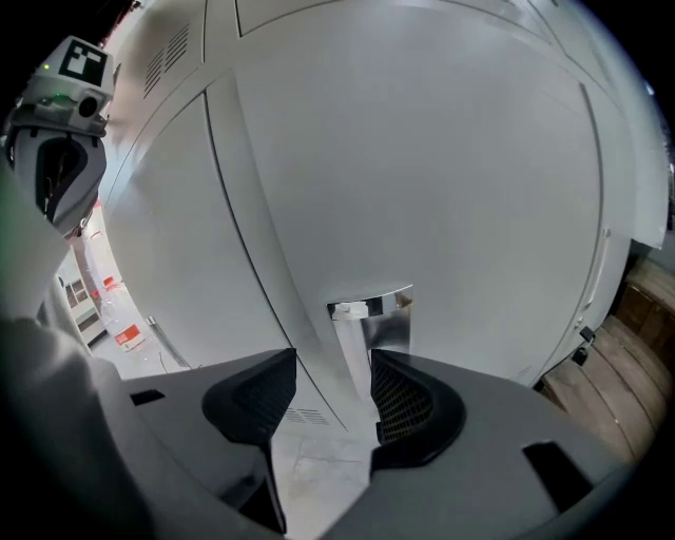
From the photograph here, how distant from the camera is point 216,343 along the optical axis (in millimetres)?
134

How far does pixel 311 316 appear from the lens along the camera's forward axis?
0.334 feet

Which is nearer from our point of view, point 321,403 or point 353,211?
point 353,211

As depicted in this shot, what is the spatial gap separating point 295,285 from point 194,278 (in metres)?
0.092

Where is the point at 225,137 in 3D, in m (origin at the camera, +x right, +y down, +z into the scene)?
(-0.063, -0.074, 0.063)

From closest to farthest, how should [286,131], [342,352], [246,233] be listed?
[286,131]
[246,233]
[342,352]

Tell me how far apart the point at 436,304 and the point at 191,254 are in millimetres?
174

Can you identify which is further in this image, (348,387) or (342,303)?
(348,387)

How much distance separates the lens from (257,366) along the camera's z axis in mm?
63

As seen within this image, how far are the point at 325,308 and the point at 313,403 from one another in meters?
0.147

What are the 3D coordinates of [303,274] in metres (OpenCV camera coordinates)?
(-0.020, 0.003, 0.090)

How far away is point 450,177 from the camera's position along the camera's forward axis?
0.059 m

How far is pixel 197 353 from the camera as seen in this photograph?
154 millimetres

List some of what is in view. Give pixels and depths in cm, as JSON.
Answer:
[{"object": "grey locker door", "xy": [443, 159], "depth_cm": 5.7}, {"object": "chrome latch handle", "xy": [369, 314], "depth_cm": 9.8}]

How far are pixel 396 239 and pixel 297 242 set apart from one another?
5.1 cm

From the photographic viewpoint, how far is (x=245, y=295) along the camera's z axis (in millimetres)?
103

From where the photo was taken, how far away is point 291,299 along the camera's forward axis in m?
0.098

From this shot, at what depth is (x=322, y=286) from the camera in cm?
9.2
